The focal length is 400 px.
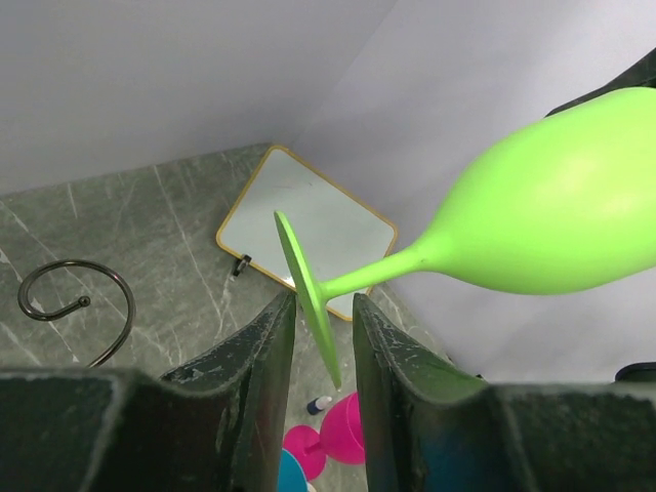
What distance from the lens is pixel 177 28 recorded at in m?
0.502

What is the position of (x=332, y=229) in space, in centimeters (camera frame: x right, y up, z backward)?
(1.1, 3.6, -74.9)

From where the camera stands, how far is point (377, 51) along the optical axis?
2.651 ft

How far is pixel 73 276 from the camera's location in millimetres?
529

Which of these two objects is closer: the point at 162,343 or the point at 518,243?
the point at 518,243

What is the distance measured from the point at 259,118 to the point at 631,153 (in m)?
0.759

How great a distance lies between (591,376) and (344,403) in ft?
1.941

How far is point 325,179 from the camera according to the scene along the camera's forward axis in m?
0.748

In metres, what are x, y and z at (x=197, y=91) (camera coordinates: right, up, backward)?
(-0.205, 0.248, -0.630)

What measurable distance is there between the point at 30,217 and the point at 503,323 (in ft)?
2.823

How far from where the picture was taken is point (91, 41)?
44.0 centimetres

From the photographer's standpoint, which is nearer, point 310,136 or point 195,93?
point 195,93

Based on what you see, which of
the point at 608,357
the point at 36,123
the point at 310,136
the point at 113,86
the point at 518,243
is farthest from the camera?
the point at 310,136

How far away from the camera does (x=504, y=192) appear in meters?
0.153

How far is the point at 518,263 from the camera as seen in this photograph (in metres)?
0.156

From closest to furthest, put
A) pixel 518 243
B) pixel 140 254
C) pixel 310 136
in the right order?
1. pixel 518 243
2. pixel 140 254
3. pixel 310 136

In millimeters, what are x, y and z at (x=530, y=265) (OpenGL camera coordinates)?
(79, -7, -155)

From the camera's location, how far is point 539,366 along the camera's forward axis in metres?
0.835

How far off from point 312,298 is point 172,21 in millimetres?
490

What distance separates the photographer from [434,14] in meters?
0.728

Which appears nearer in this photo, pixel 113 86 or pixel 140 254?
pixel 113 86

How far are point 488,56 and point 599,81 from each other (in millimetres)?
180

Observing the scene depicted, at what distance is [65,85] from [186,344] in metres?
0.360
